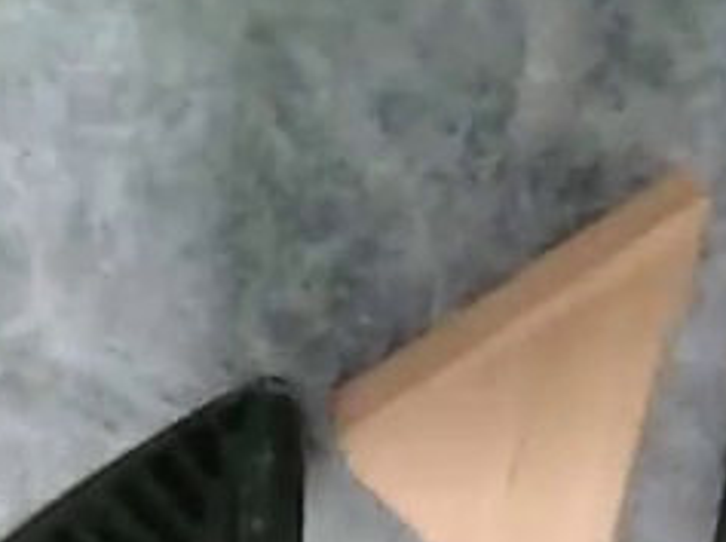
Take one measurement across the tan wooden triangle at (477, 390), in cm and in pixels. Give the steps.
True span ≈ 2.2 cm
Edges: (381, 363), (637, 437)
Span in the image = √((637 - 381)² + (437 - 363)²) = 266 px
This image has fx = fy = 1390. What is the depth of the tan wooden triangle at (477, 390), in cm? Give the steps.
Distance = focal length · true span / span in the image = 1390 · 2.2 / 266 = 11.5 cm
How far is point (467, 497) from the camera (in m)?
0.114
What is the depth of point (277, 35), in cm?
10.9
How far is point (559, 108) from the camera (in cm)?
11.0
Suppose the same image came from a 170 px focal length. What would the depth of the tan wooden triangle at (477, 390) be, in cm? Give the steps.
Distance = focal length · true span / span in the image = 170 · 2.2 / 266 = 1.4 cm
